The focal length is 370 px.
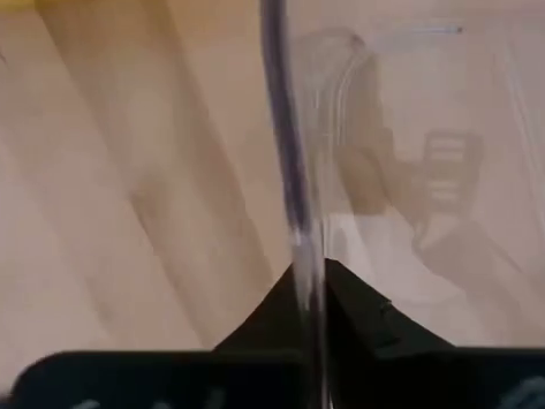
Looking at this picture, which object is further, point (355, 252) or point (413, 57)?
point (355, 252)

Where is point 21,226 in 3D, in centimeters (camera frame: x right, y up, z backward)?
(-12.3, -1.1, -18.4)

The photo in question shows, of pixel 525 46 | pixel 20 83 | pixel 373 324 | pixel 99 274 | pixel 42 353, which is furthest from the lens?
pixel 42 353

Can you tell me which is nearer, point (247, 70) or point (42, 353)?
point (247, 70)

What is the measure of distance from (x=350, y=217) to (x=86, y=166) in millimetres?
117

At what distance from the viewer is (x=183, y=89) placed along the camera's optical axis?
149mm

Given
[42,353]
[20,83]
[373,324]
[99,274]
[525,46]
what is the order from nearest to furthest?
[373,324]
[525,46]
[20,83]
[99,274]
[42,353]

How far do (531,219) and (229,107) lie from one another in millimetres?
122

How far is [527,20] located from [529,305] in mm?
107

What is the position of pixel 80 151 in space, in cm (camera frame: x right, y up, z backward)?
(-8.5, 2.3, -16.6)

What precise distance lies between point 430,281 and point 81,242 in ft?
0.523

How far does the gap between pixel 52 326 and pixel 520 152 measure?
234 millimetres

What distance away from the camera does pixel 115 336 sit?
7.63 inches

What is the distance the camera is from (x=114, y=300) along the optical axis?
0.187 metres

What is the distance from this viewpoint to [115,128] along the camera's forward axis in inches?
6.27

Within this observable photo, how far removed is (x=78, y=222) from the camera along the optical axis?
17.7 centimetres

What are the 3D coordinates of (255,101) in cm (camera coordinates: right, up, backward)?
(-0.7, 3.9, -14.4)

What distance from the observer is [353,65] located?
0.133m

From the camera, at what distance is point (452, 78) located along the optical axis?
0.129 meters

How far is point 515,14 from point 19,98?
0.195m

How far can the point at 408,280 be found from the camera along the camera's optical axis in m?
0.152

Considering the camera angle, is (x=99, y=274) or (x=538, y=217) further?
(x=99, y=274)

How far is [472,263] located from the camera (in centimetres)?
14.5
